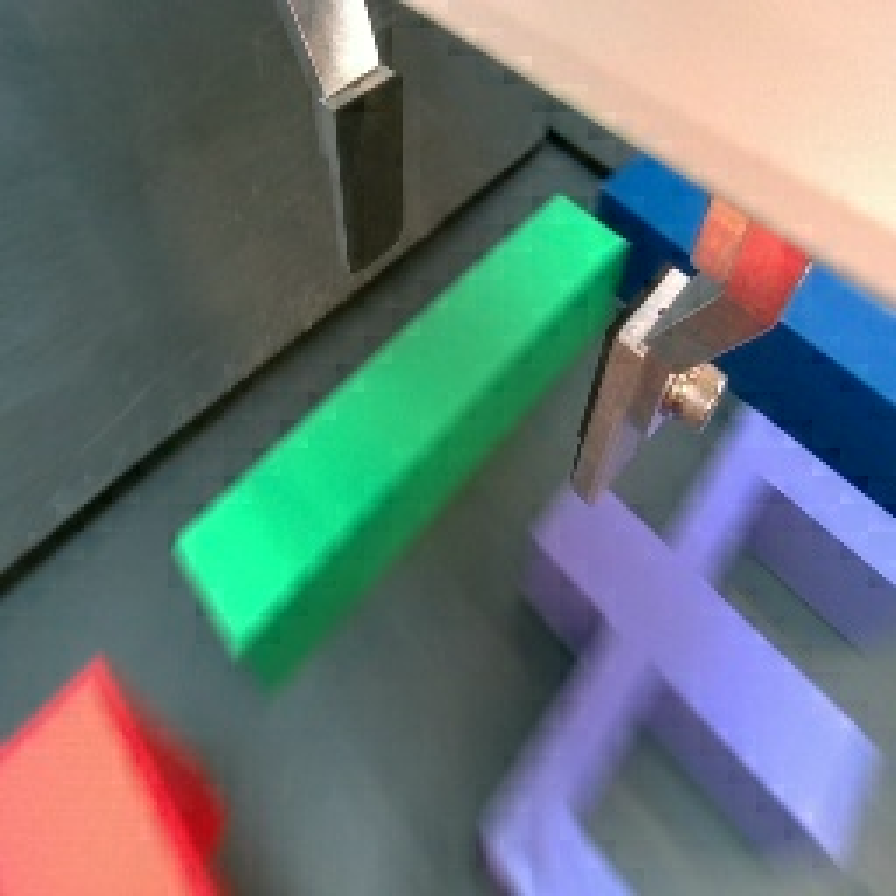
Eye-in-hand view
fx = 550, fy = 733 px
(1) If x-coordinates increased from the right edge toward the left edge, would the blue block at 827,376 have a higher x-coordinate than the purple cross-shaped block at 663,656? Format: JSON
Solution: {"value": "no"}
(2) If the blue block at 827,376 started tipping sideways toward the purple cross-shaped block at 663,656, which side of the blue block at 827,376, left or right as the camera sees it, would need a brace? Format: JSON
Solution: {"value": "left"}
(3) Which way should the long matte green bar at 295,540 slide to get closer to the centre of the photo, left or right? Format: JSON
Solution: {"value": "right"}
